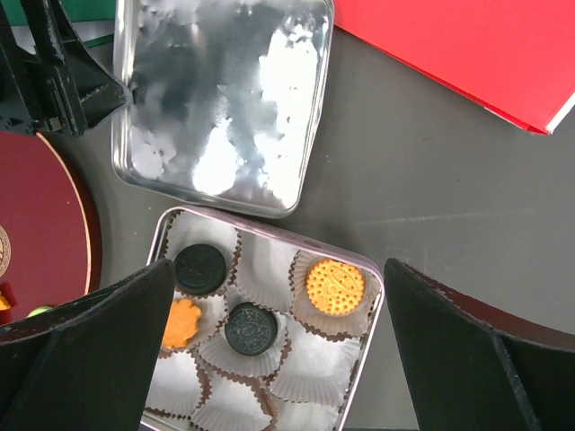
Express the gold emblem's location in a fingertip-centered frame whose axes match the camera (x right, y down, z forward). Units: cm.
(-29.5, 0.6, 21.9)

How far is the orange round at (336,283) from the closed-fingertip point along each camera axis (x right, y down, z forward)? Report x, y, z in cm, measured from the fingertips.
(4.3, 3.2, 13.6)

